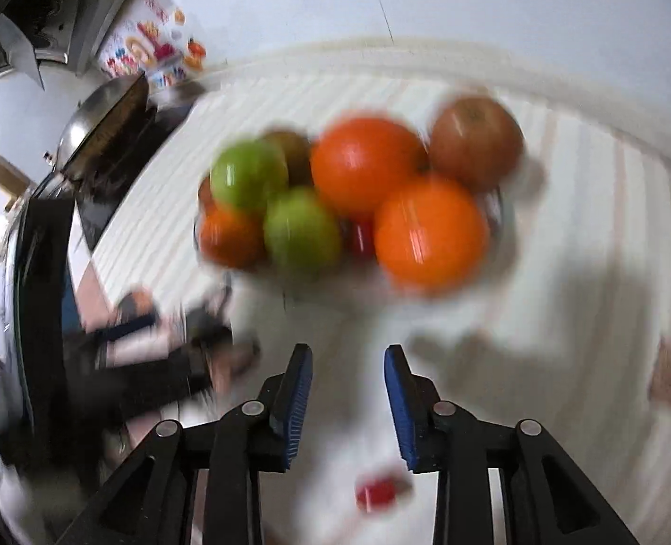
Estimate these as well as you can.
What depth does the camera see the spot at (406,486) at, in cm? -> 14.3 cm, roughly.
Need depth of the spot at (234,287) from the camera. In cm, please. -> It's about 25.5 cm away.
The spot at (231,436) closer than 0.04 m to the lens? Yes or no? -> no
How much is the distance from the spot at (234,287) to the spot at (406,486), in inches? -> Around 8.4 in.
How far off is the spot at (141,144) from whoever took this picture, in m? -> Estimated at 0.495 m.
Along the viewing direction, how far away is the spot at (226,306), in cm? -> Looks like 25.0 cm.
